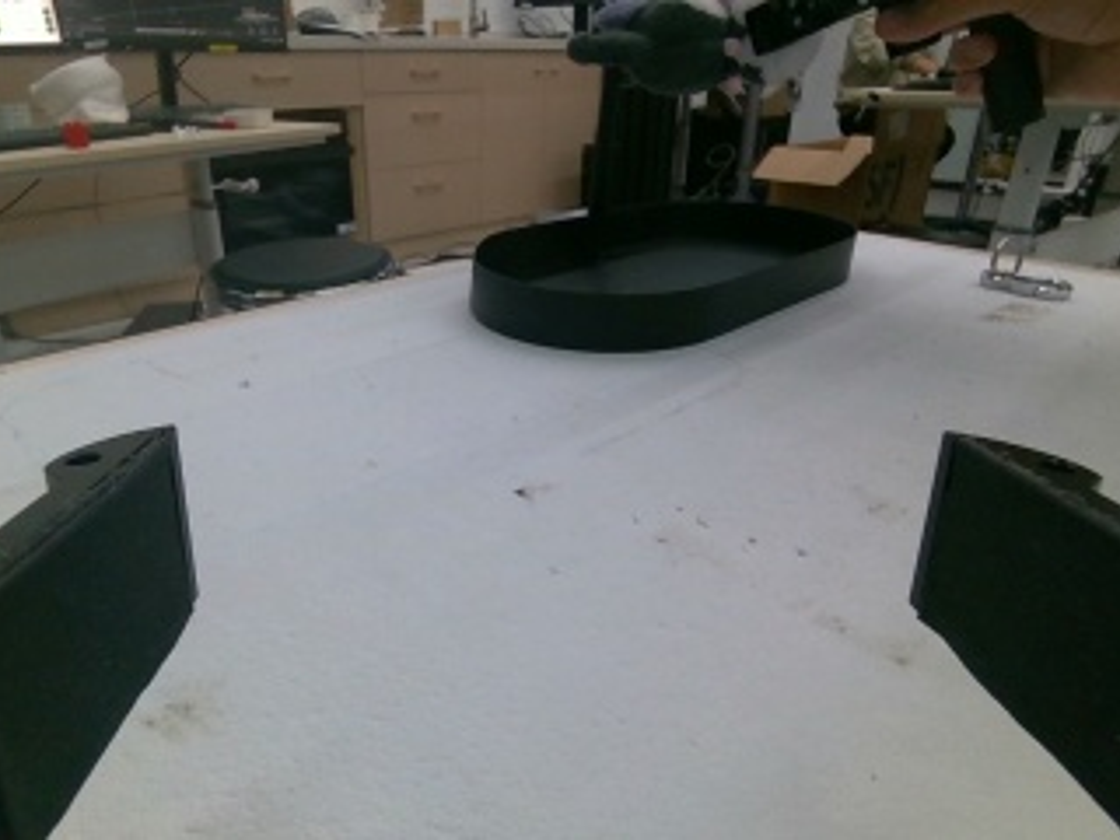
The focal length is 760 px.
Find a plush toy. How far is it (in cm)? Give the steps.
Location: (670, 40)
Opposite edges: (568, 47), (743, 47)
Apparent size = 743 - 568 = 175 px
Physical size ≈ 9.8 cm
Distance from the camera = focal length × physical size / apparent size = 760 × 9.8 / 175 = 42.6 cm
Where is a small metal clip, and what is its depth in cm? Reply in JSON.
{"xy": [1009, 281], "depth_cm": 47.5}
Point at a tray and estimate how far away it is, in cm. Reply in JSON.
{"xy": [603, 295], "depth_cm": 36.8}
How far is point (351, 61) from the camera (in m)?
2.609
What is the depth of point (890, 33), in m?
0.375
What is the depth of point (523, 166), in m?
3.236
